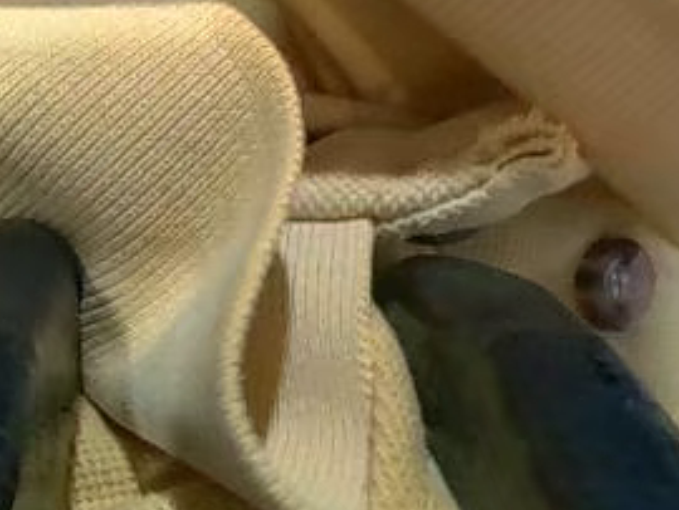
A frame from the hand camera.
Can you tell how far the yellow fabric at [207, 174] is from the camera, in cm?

around 9 cm

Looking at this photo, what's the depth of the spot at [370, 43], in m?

around 0.10 m

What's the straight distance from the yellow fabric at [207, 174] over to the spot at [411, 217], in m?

around 0.02 m

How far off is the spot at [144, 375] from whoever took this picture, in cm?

around 9 cm

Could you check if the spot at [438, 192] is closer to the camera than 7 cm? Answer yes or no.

no

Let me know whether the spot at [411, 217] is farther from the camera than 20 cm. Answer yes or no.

no

